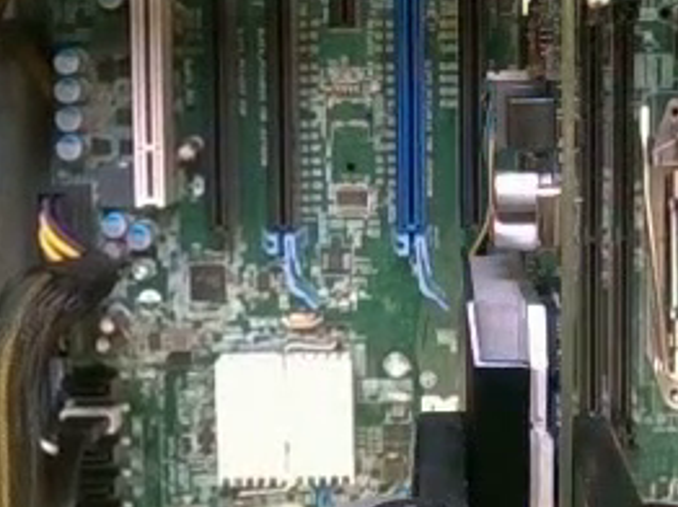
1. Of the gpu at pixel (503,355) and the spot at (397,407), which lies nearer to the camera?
The gpu at pixel (503,355), by the look of it.
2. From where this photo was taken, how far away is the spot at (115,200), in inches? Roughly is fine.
13 in from the camera.
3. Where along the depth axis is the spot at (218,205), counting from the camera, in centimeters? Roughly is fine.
Maybe 33 cm.
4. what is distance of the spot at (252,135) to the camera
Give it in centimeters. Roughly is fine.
That's 33 cm.
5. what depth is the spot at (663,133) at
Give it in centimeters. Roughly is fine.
It's roughly 32 cm from the lens.
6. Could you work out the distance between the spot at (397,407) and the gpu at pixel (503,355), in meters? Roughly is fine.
roughly 0.20 m
